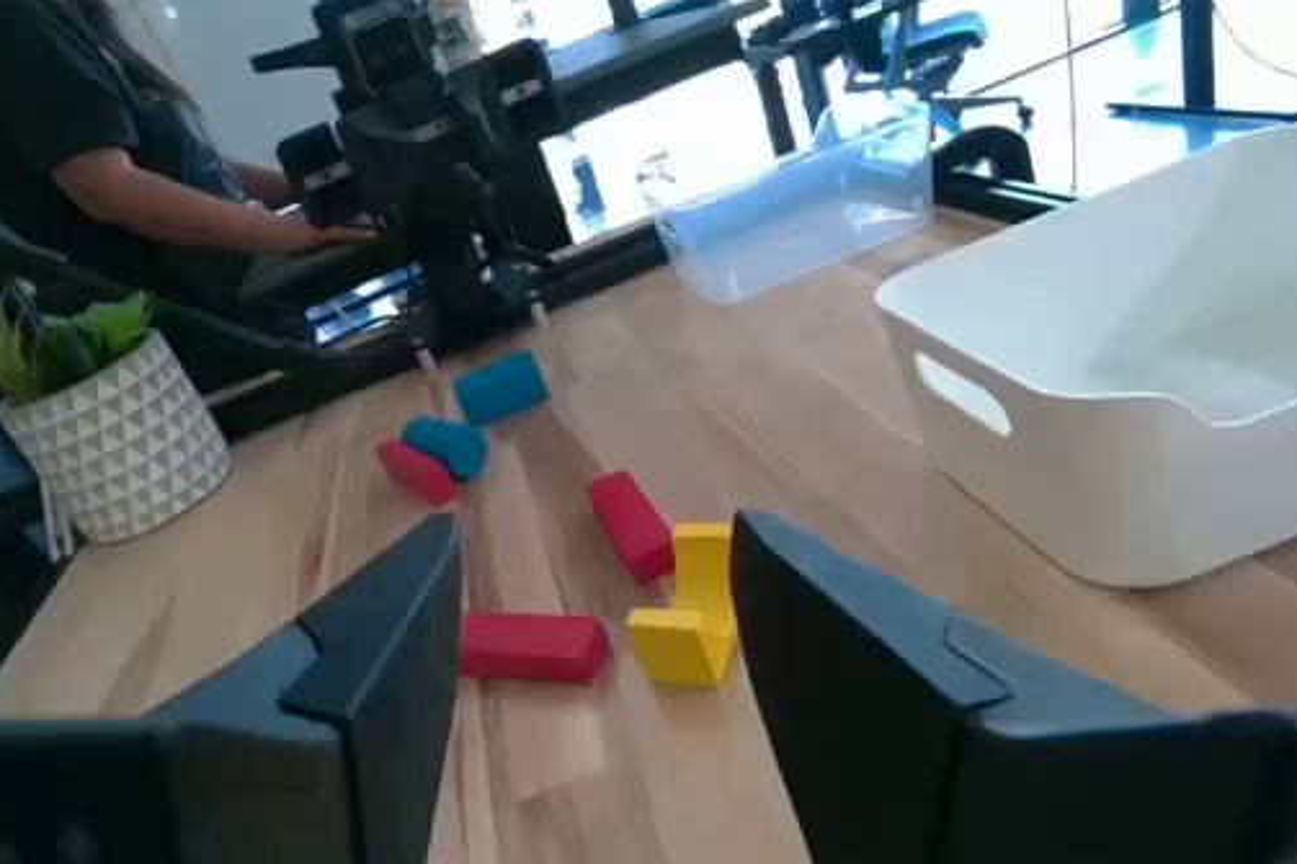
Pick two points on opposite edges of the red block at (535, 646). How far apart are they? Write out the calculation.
Actual size ≈ 2.6 cm
Edge pixels: (534, 678), (537, 614)
Size in the image = √((537 - 534)² + (678 - 614)²) = 64 px
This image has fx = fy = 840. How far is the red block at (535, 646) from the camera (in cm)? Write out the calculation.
Depth = focal length · actual size / size in the image = 840 · 2.6 / 64 = 34.1 cm
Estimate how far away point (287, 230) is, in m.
1.032
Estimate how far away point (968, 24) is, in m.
3.394
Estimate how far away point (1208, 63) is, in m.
3.036
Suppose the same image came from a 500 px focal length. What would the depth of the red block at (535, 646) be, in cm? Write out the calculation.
Depth = focal length · actual size / size in the image = 500 · 2.6 / 64 = 20.3 cm
